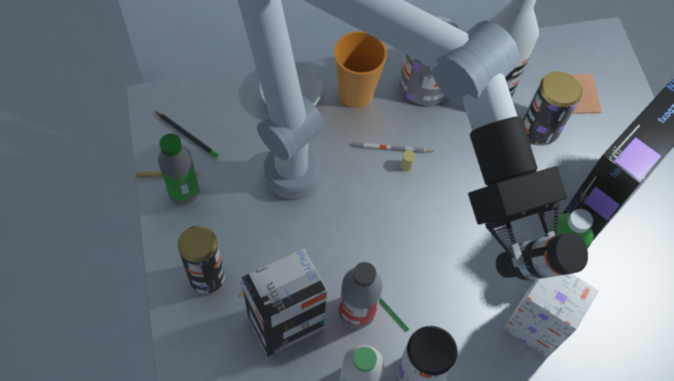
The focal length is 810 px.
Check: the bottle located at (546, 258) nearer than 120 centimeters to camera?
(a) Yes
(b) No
a
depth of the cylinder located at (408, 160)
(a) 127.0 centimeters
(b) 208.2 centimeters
a
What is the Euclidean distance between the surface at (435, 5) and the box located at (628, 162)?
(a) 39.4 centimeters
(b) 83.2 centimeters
b
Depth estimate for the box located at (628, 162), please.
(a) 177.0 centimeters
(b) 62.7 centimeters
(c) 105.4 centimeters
c
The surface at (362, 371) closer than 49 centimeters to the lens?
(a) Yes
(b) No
b
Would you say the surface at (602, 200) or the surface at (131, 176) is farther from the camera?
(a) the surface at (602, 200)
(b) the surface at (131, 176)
b
